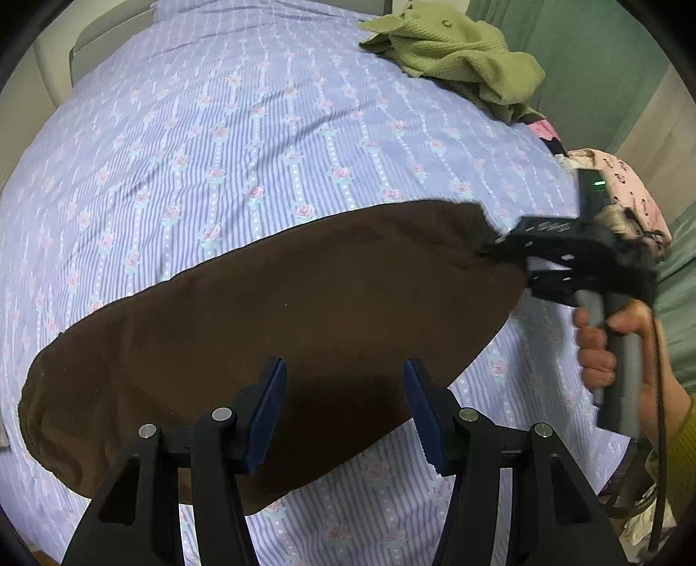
closest to cam between the spot at pixel column 381, row 296 and the lilac striped cotton sheet @ column 244, row 144? If something is missing from the image, reply "unknown".
=> the spot at pixel column 381, row 296
